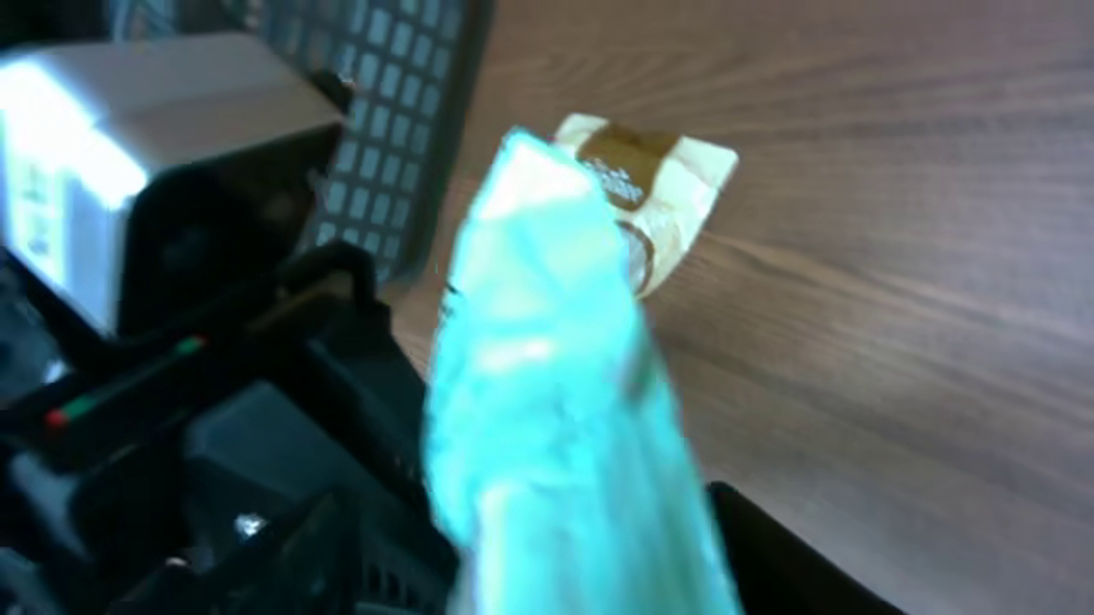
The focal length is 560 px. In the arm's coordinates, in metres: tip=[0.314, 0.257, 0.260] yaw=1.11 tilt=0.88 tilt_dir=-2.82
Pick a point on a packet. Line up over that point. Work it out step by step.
Packet: pixel (662, 171)
Going straight down, the gripper lands at: (867, 427)
Gap right in the image ≈ -0.112 m
Gap up in the image ≈ 0.169 m
Image right, in the arm's axes = (cos(yaw), sin(yaw)) = (cos(1.11), sin(1.11)) = (0.445, 0.896)
Image up, in the arm's axes = (-sin(yaw), cos(yaw)) = (-0.896, 0.445)
Move = gap right × image right + gap up × image up = -0.112 × (0.445, 0.896) + 0.169 × (-0.896, 0.445) = (-0.201, -0.025) m
Goal = tip + move = (0.314, 0.257) + (-0.201, -0.025) = (0.113, 0.232) m
Distance to move = √((-0.201)² + (-0.025)²) = 0.203 m
Lined up already (within 0.02 m)? 0.203 ≥ 0.02, so no
